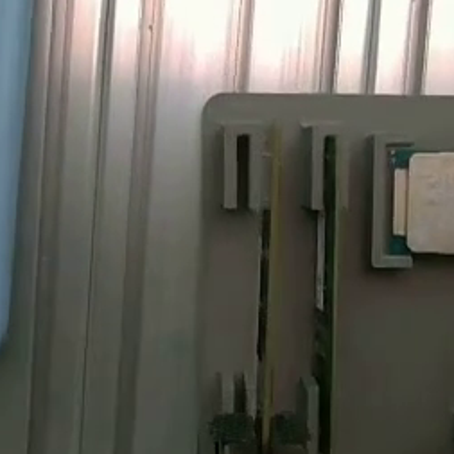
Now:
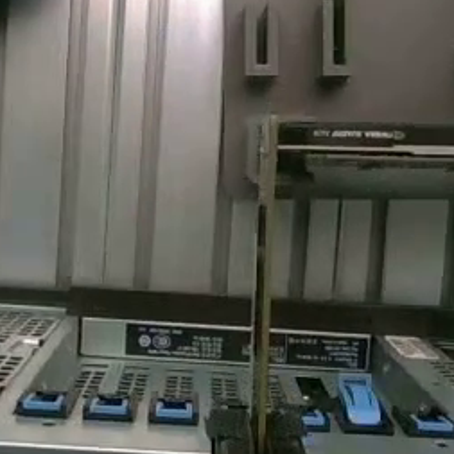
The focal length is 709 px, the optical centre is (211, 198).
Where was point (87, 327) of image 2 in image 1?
out of view
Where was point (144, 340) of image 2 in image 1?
out of view
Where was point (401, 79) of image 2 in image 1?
[392, 447]
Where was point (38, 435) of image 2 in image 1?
out of view
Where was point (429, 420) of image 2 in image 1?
out of view
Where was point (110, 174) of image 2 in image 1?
out of view
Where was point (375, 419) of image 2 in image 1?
out of view
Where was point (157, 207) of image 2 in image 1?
out of view
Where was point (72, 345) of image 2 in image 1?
out of view
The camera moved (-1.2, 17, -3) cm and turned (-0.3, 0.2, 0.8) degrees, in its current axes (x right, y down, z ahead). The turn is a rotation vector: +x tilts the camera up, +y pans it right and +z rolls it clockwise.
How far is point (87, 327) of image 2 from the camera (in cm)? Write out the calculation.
Match in image 1: out of view, so can't triangulate
Depth ≈ 34.7 cm
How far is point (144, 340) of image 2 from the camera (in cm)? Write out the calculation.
Match in image 1: out of view, so can't triangulate
Depth ≈ 34.7 cm
